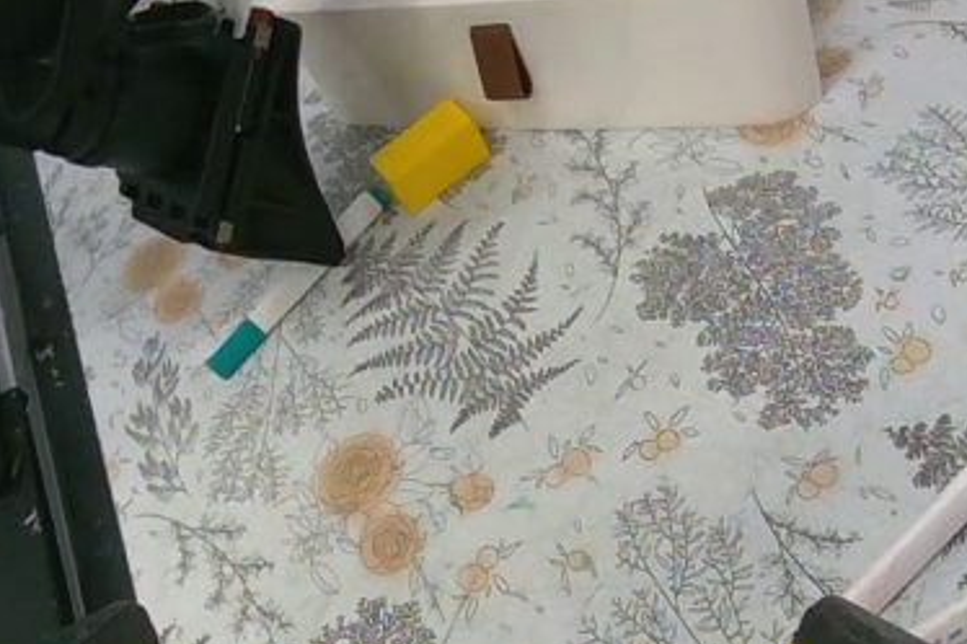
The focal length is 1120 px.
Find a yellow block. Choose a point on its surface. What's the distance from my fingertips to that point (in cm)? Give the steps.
Where the fingertips would meet: at (475, 624), depth ≈ 14.9 cm
Yellow block: at (435, 151), depth ≈ 53.2 cm
Ahead = object depth - fingertip depth = 53.2 - 14.9 = 38.3 cm
Right of the fingertips ≈ -2.1 cm
Down from the fingertips ≈ -17.8 cm
Straight-line distance = √(ahead² + right² + down²) = √(38.3² + (-2.1)² + (-17.8)²) = 42.3 cm
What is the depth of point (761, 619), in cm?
38.1
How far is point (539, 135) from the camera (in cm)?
54.4
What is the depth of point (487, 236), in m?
0.52
